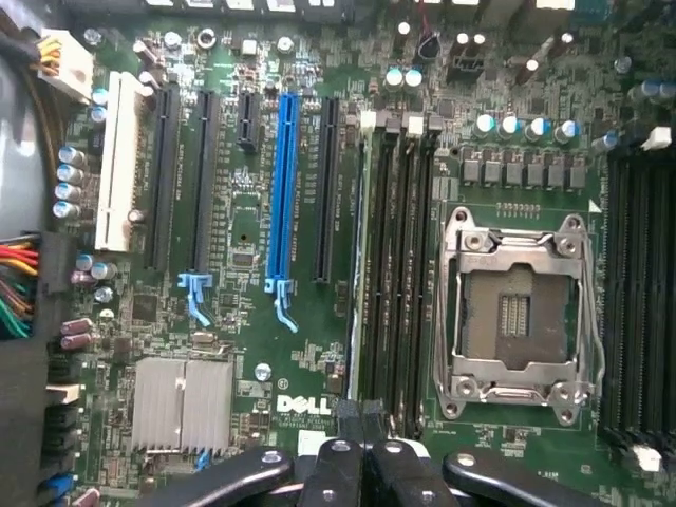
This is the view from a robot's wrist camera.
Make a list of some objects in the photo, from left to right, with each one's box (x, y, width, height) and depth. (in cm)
- silver cylindrical capacitor: [53, 201, 28, 19]; 20.1 cm
- silver cylindrical capacitor: [54, 183, 28, 20]; 20.2 cm
- silver cylindrical capacitor: [57, 164, 27, 21]; 20.2 cm
- silver cylindrical capacitor: [58, 146, 29, 22]; 20.3 cm
- silver cylindrical capacitor: [60, 333, 33, 18]; 19.7 cm
- silver cylindrical capacitor: [60, 318, 33, 17]; 20.2 cm
- silver cylindrical capacitor: [91, 262, 26, 18]; 20.0 cm
- silver cylindrical capacitor: [94, 286, 20, 18]; 20.6 cm
- white PCI slot: [95, 72, 49, 179]; 20.0 cm
- silver cylindrical capacitor: [132, 40, 26, 27]; 20.1 cm
- black PCIe slot: [145, 83, 36, 188]; 20.2 cm
- black PCIe slot: [189, 92, 32, 181]; 20.2 cm
- black RAM slot: [237, 92, 23, 62]; 20.3 cm
- blue PCIe slot: [264, 93, 36, 240]; 19.3 cm
- black PCIe slot: [313, 97, 27, 186]; 20.0 cm
- silver cylindrical capacitor: [384, 68, 19, 23]; 20.1 cm
- silver cylindrical capacitor: [472, 114, 23, 24]; 20.0 cm
- silver cylindrical capacitor: [524, 117, 22, 26]; 19.9 cm
- silver cylindrical capacitor: [553, 120, 25, 25]; 19.9 cm

